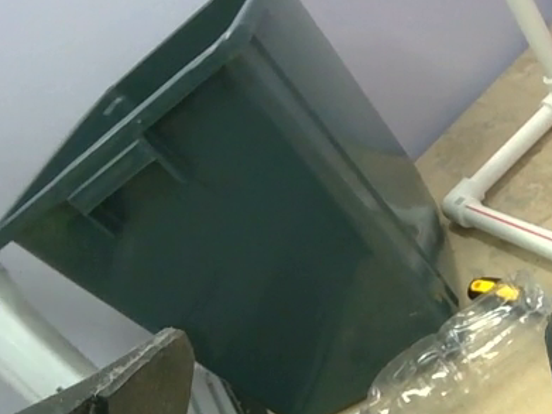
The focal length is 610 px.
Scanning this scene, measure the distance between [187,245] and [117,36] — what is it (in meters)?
0.422

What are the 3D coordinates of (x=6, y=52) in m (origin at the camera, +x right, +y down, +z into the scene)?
(-0.298, -0.170, 0.749)

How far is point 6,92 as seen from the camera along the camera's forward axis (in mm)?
754

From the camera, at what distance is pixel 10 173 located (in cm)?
76.4

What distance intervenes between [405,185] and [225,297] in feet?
0.691

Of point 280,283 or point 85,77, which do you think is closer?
point 280,283

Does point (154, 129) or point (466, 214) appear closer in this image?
point (154, 129)

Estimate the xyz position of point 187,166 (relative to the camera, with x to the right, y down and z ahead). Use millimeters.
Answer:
(-56, -26, 417)

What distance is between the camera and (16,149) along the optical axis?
0.763m

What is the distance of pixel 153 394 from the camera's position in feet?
0.403

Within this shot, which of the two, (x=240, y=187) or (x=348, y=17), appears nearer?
(x=240, y=187)

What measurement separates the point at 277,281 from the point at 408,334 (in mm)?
119

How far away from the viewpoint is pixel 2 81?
29.56 inches

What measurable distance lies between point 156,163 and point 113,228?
0.066 metres

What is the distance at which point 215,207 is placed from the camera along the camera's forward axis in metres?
0.433

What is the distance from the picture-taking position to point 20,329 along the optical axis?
1.680 ft

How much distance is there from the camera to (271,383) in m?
0.525

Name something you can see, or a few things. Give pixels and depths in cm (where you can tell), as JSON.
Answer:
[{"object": "clear bottle", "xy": [456, 356]}, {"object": "bin", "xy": [257, 188], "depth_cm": 42.3}]
